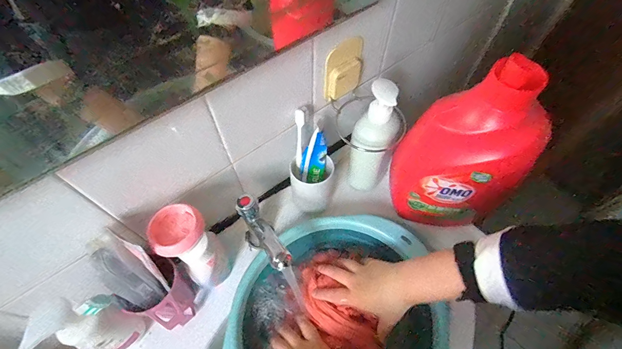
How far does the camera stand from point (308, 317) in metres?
0.455

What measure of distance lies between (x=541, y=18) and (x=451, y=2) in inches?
5.63

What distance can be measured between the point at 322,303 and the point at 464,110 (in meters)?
0.327

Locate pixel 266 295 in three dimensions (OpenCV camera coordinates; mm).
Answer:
(-71, 191, 476)

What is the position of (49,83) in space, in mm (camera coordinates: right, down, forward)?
(-414, -144, 476)

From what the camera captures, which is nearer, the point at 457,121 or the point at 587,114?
the point at 457,121

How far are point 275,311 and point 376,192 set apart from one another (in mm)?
270

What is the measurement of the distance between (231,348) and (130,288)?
155 mm

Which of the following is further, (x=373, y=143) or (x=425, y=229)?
(x=425, y=229)

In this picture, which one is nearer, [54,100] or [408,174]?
[408,174]

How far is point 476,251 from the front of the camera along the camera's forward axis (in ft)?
1.113

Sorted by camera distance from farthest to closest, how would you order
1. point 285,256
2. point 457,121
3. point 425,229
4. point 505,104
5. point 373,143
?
point 425,229, point 373,143, point 285,256, point 457,121, point 505,104

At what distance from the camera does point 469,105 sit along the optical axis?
1.102ft

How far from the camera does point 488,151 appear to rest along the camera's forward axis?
0.344 metres

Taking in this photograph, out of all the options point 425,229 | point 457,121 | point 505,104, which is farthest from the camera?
point 425,229

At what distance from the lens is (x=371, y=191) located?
1.850 ft

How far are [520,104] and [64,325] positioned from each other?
21.04 inches

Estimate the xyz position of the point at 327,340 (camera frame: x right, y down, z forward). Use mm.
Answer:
(23, 237, 430)

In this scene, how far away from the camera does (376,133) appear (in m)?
0.457

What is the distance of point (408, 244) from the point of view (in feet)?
1.547

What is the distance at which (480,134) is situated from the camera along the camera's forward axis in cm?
33.6

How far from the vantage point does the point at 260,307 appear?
46.8 centimetres

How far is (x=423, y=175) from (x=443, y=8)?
32.6 cm
